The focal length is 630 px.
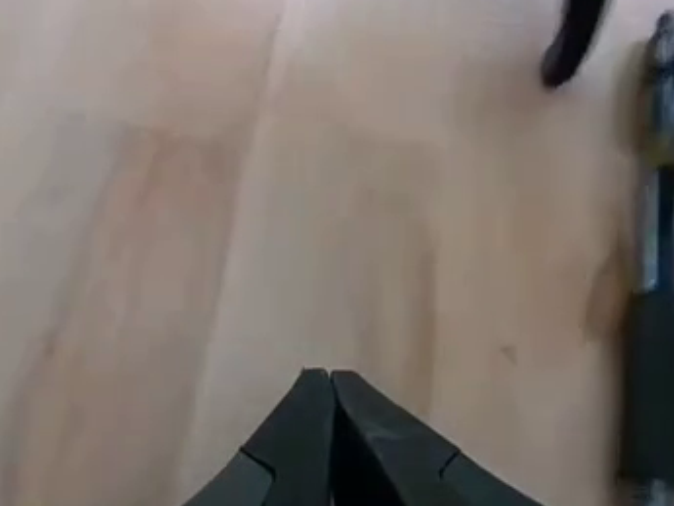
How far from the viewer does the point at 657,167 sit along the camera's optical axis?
156 mm

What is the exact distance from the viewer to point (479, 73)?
0.161 metres

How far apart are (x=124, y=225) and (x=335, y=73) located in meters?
0.062

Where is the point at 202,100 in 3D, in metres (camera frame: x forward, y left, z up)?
(0.138, 0.030, 0.033)

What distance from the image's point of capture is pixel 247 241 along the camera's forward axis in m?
0.125

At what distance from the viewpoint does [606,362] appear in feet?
0.433

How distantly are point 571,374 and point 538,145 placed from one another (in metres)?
0.055

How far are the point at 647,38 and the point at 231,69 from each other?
115mm

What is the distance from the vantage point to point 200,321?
11.5cm

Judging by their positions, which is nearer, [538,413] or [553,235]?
[538,413]

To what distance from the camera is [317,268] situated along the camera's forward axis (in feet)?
0.412

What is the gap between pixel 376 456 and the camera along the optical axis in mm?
74

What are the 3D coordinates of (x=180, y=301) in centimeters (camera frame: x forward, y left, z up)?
(11.6, 2.9, -0.9)

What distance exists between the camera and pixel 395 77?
154 mm

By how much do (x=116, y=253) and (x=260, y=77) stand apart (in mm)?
54

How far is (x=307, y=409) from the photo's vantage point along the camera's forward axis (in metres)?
0.086

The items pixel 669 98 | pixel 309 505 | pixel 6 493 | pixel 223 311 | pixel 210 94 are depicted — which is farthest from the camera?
pixel 669 98

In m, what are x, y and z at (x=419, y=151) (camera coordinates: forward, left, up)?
(0.145, -0.018, 0.022)

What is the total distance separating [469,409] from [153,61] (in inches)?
3.91

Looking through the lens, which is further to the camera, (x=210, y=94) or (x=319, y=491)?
(x=210, y=94)

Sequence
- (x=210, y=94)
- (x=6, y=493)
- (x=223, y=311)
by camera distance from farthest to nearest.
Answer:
(x=210, y=94), (x=223, y=311), (x=6, y=493)

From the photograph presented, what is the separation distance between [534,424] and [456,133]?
6.7 centimetres
